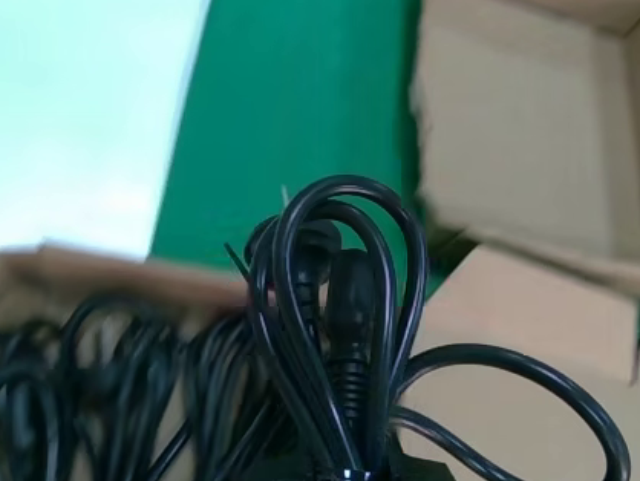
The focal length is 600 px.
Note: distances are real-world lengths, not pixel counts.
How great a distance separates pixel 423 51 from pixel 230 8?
0.451 ft

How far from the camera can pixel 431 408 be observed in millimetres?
313

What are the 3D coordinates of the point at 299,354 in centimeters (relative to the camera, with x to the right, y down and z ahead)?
(-0.5, 2.7, 14.1)

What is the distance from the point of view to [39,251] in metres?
0.28

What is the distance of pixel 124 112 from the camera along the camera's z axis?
1.207ft

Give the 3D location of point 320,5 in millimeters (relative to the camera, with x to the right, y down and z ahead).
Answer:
(0, -172, 438)

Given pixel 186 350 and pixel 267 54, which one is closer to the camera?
pixel 186 350

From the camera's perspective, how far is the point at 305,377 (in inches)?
5.46

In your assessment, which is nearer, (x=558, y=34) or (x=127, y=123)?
(x=127, y=123)

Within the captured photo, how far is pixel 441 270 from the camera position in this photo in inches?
15.16

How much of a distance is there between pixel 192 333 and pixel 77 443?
0.08 metres

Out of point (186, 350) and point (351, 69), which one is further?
point (351, 69)

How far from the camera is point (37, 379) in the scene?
0.27 m

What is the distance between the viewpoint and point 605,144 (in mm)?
464

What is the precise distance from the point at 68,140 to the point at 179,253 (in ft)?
0.32

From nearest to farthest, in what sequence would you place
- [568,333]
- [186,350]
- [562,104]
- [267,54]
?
[186,350] → [568,333] → [267,54] → [562,104]

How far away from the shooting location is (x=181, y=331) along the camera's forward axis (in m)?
0.31

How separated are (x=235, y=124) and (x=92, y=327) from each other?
155mm

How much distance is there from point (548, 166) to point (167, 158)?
10.70 inches

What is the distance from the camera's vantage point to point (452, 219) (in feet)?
1.12

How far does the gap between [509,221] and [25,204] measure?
0.31 meters

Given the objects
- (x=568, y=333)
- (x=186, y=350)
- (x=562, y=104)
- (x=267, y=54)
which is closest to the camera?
(x=186, y=350)

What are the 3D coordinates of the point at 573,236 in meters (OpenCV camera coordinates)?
(0.178, -0.003, 0.426)
